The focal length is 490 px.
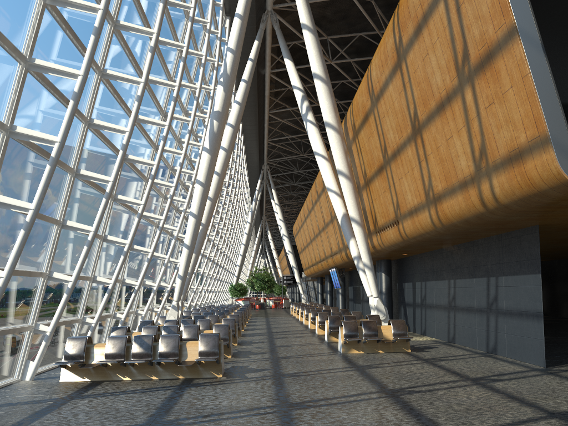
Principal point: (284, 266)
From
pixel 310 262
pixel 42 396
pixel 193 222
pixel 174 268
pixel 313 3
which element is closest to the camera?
pixel 42 396

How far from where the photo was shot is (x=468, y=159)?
30.1ft

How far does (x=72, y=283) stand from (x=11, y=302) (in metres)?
1.28

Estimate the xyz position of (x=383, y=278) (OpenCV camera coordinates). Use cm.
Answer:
(433, 53, 2129)

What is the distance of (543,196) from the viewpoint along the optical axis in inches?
297

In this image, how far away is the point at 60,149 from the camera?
7.64 m

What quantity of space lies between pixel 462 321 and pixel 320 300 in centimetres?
3085

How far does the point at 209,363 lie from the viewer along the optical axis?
10.1 m

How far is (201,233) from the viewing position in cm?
1928

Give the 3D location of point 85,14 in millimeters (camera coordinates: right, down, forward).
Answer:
(-3790, -4805, 9347)

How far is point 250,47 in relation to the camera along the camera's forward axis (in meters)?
24.7

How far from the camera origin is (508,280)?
11.7 m

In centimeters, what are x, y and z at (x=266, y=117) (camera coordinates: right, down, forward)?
(-128, -1089, 3580)

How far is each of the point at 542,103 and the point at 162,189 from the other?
1408 centimetres

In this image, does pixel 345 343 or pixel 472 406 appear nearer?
pixel 472 406

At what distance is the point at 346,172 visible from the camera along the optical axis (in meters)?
17.1

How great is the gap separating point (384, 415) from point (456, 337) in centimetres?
918

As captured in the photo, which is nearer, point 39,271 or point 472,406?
point 472,406

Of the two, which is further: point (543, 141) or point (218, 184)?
point (218, 184)

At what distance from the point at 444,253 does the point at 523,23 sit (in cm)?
965

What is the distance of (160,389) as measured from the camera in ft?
29.0

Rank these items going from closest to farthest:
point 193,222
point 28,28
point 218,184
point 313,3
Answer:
point 28,28 → point 193,222 → point 218,184 → point 313,3

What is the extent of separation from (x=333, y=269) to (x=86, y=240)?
19278 millimetres
